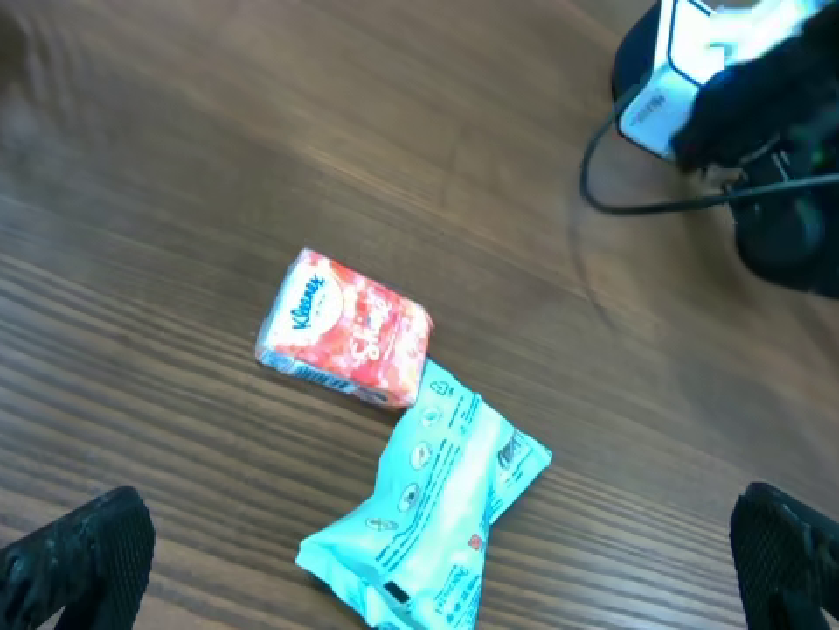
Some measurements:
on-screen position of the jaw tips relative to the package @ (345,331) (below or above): below
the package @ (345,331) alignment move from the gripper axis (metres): left 0.044, then down 0.044
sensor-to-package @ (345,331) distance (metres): 0.250
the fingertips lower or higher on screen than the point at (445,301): lower
